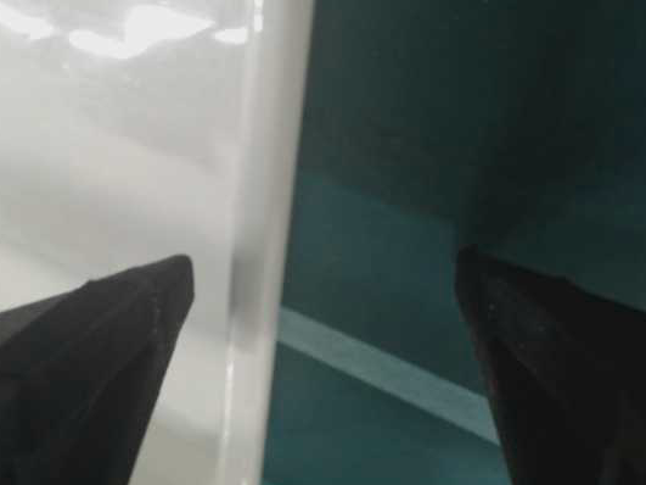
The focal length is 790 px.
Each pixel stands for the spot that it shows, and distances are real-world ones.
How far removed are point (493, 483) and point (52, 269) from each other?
136 millimetres

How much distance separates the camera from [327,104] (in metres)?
0.17

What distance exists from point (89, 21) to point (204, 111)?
0.03 meters

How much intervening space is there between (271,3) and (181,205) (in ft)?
0.18

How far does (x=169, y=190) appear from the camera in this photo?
195 millimetres

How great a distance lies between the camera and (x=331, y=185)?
0.17 m

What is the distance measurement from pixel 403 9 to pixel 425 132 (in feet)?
0.08

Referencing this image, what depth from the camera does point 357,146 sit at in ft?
0.55

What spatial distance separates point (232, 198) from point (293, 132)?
0.03 m

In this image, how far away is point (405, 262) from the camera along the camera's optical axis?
175mm

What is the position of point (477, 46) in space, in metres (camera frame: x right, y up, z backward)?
(0.028, 0.036, -0.146)

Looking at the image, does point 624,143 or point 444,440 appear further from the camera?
point 444,440

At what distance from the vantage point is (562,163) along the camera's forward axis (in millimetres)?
148

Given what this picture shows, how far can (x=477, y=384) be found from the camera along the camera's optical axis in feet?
0.59

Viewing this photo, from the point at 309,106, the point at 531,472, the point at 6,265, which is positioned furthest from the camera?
the point at 6,265

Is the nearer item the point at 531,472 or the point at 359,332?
the point at 531,472

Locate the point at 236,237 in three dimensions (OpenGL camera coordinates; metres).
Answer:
(-0.021, 0.001, -0.195)

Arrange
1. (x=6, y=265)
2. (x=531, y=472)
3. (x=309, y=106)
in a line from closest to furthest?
(x=531, y=472), (x=309, y=106), (x=6, y=265)

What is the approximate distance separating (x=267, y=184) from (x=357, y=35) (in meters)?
0.04

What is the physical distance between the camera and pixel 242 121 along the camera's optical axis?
18.4 centimetres

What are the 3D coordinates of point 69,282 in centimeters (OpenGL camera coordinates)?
(-7.4, -1.2, -23.0)

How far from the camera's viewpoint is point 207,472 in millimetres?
243
